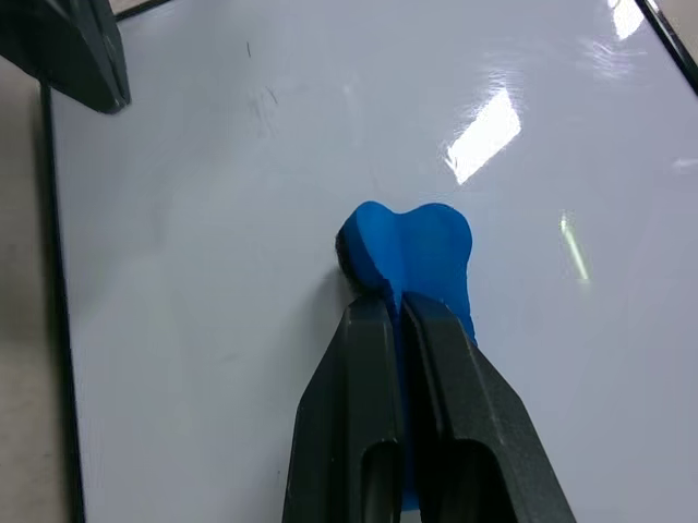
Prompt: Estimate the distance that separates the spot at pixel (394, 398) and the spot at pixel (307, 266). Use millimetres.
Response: Around 61 millimetres.

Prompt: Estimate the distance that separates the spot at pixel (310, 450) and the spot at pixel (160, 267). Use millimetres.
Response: Around 85 millimetres.

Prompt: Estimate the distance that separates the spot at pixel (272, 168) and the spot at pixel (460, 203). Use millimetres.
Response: Around 58 millimetres.

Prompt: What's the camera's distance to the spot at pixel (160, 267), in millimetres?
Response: Somewhere near 126 millimetres.

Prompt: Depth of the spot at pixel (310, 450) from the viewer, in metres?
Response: 0.060 metres from the camera.

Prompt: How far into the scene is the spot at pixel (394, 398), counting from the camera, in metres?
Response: I'd estimate 0.064 metres.

